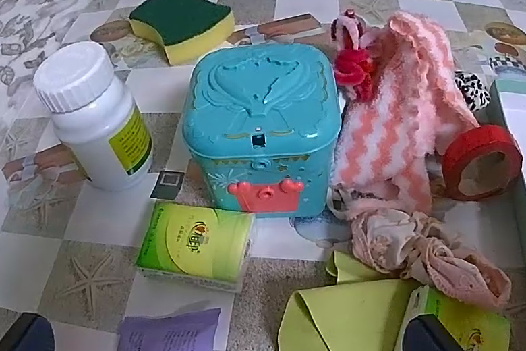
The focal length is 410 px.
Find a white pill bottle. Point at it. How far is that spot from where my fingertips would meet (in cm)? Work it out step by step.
Where the fingertips would meet: at (224, 306), depth ≈ 13.1 cm
White pill bottle: at (96, 119), depth ≈ 24.6 cm
Ahead = object depth − fingertip depth = 24.6 − 13.1 = 11.5 cm
Right of the fingertips ≈ -8.0 cm
Down from the fingertips ≈ -8.4 cm
Straight-line distance = √(ahead² + right² + down²) = √(11.5² + (-8.0)² + (-8.4)²) = 16.3 cm
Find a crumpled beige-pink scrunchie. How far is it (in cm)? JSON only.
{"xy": [422, 254], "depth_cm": 19.5}
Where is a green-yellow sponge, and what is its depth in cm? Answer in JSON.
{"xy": [179, 22], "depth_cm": 36.7}
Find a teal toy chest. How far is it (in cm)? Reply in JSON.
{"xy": [261, 133], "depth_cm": 19.7}
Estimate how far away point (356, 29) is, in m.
0.233
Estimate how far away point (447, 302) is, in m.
0.179
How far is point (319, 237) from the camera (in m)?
0.257
